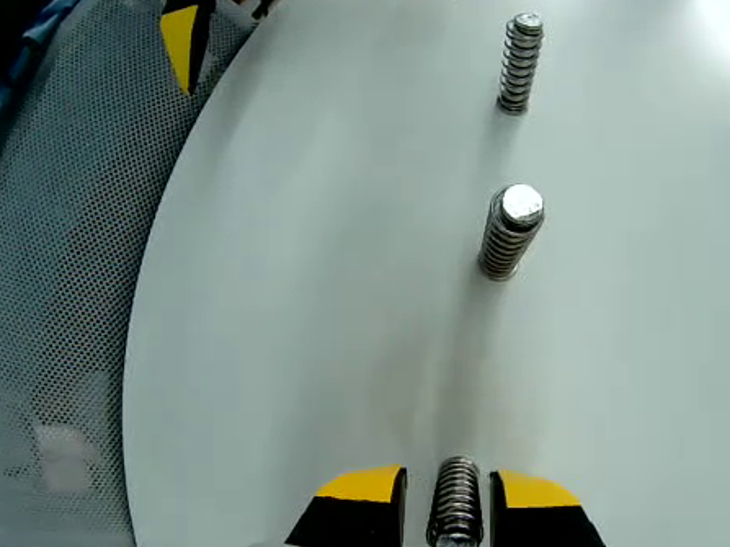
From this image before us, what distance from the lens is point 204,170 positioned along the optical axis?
7.73 inches

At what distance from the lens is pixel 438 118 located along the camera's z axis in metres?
0.164

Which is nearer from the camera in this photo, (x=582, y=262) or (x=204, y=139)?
(x=582, y=262)

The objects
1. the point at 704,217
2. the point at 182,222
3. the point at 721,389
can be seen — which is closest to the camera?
the point at 721,389

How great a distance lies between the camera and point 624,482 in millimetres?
101

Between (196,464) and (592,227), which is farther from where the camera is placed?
(196,464)

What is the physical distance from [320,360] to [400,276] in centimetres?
5.1

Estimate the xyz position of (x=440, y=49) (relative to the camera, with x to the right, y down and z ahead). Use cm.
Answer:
(3.8, -13.8, 17.6)

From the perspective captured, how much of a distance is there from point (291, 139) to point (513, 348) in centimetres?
15.7

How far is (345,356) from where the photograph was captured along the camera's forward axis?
14.7cm

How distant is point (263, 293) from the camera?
0.164m

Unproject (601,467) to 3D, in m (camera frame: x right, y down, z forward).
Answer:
(0.099, 0.085, 0.106)

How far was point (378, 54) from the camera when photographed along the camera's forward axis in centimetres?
18.6

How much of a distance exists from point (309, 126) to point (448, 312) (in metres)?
0.127

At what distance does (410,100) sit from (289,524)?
227 mm

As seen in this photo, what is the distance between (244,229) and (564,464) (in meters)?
0.191

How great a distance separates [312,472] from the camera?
139 mm

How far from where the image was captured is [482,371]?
131mm

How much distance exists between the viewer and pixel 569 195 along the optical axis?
5.43 inches

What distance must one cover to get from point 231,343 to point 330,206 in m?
0.083

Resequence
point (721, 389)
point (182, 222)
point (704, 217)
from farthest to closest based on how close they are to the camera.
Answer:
1. point (182, 222)
2. point (704, 217)
3. point (721, 389)

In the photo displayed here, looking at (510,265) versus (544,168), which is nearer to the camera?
(510,265)

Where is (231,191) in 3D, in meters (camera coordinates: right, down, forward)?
(-0.078, -0.047, 0.185)
